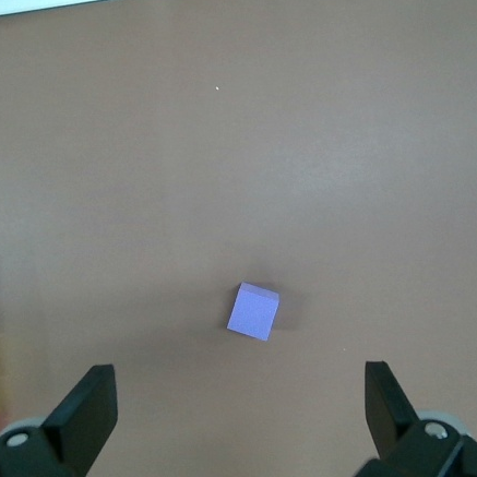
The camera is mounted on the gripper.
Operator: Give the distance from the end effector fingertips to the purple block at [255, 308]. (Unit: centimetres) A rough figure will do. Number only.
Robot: 44
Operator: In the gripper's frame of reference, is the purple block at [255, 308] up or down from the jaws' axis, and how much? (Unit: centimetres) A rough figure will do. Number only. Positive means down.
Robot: 12
